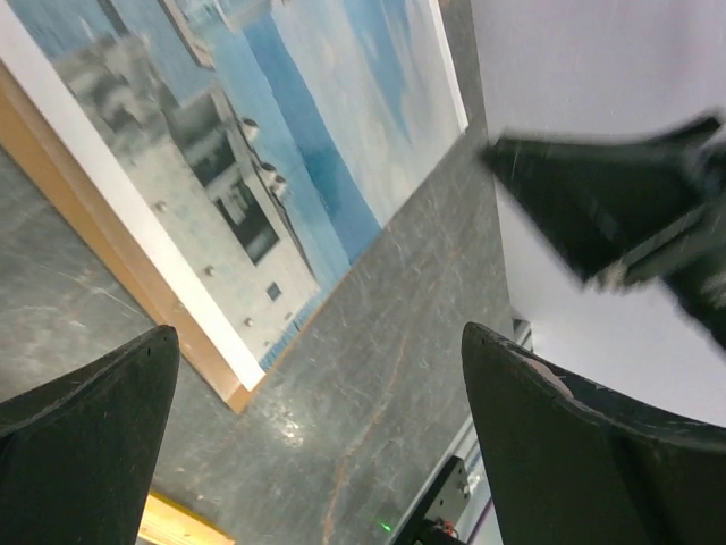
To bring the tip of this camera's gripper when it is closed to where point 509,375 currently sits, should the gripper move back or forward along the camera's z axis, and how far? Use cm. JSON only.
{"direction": "back", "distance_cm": 3.6}

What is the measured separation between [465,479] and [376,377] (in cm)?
21.6

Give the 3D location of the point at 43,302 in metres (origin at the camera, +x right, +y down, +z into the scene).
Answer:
(-0.128, 0.012, 0.186)

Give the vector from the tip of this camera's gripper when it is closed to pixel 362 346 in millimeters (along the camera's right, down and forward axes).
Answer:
(13, 35, 213)

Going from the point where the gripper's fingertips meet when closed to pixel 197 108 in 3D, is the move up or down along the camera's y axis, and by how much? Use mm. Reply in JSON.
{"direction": "up", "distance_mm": 97}

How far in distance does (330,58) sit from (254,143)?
0.262 feet

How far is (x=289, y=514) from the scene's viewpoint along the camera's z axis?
0.32 m

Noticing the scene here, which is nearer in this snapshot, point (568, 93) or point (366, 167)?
point (366, 167)

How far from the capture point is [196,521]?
0.24 m

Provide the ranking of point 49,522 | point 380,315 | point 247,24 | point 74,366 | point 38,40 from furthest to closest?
point 380,315 → point 247,24 → point 74,366 → point 38,40 → point 49,522

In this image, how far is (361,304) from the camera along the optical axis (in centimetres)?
35.4

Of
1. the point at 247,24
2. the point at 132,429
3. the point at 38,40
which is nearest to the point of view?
the point at 132,429

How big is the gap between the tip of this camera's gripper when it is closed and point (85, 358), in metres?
0.12

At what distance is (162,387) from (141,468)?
2.2 centimetres

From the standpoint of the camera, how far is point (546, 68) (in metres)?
0.45

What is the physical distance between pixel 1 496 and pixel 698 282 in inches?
11.02

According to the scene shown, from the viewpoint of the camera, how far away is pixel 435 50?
38.4 cm

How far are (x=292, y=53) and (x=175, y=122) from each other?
8.6 centimetres

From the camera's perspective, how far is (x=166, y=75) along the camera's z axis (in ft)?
0.69

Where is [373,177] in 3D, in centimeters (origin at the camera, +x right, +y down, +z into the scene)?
(0.7, -6.5, 34.1)

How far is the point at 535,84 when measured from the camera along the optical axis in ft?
1.52

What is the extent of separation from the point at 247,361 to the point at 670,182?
0.722ft

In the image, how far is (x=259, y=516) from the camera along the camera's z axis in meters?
0.30

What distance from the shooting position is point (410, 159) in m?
0.37

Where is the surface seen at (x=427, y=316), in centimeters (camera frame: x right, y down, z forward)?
(5.4, 3.8, 43.1)

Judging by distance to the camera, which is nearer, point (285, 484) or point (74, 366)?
point (74, 366)
